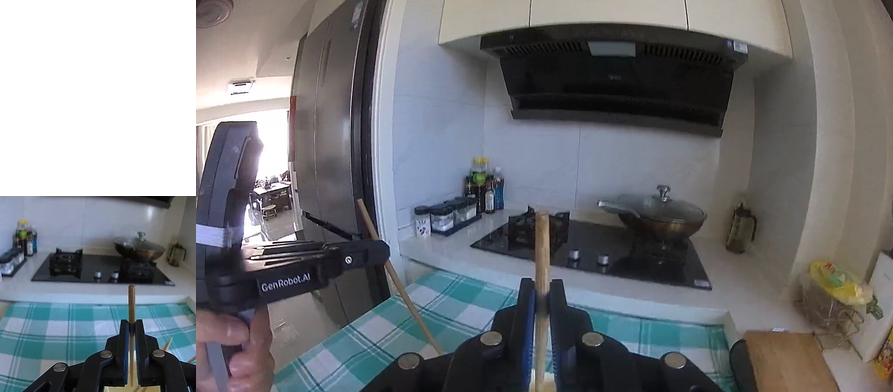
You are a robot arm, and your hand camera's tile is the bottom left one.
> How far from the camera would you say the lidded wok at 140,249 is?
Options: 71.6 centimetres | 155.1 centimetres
71.6 centimetres
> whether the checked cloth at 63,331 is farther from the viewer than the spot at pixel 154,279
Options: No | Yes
No
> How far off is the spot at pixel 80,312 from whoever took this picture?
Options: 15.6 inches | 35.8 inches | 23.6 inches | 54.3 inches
23.6 inches
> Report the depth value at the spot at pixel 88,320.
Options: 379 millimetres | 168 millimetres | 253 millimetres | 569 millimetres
569 millimetres
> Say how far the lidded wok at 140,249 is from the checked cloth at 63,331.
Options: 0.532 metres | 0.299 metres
0.532 metres
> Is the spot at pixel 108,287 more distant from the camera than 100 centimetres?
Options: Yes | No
No
